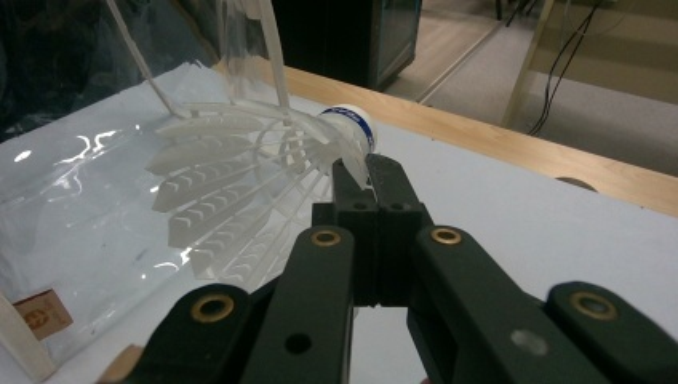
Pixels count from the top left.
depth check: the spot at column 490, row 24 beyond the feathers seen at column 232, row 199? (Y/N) Y.
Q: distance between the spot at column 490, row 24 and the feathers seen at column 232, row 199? 3134 millimetres.
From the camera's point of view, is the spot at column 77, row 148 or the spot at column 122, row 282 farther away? The spot at column 77, row 148.
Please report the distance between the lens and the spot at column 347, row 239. 77 millimetres.
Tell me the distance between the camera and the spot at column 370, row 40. 1466 millimetres.
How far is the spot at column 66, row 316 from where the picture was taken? 206 millimetres.
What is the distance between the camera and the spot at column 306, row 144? 154 millimetres.
